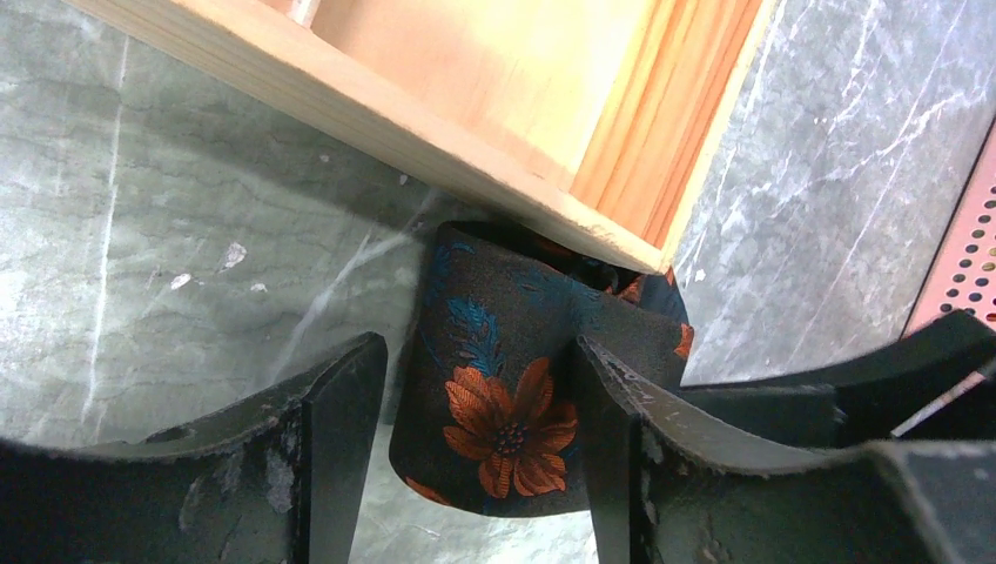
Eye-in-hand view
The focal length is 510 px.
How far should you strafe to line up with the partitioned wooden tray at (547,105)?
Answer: Right by 2.2 centimeters.
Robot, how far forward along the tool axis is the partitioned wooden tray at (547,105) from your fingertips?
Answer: 6.9 centimeters.
